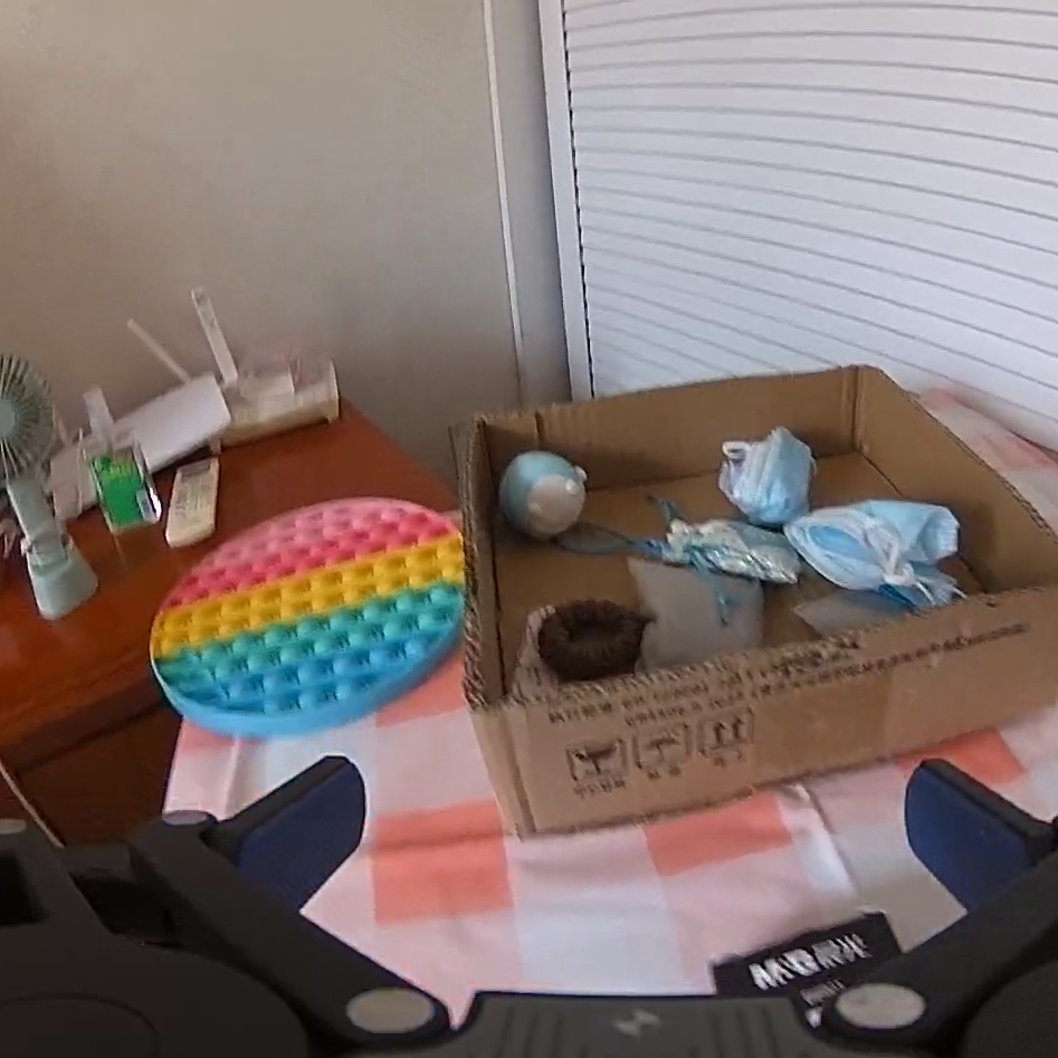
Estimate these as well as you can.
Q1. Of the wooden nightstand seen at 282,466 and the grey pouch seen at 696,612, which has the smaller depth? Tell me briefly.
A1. The closer one is the grey pouch.

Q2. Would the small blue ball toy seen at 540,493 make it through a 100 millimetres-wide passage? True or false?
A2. true

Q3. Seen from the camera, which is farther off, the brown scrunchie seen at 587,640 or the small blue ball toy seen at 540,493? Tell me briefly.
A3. That's the small blue ball toy.

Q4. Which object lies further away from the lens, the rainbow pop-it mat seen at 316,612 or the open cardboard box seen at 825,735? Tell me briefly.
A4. It's the rainbow pop-it mat.

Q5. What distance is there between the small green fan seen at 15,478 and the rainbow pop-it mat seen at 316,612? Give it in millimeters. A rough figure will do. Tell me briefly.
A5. It comes to 336 millimetres.

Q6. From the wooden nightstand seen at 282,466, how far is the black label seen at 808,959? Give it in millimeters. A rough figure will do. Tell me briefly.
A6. About 650 millimetres apart.

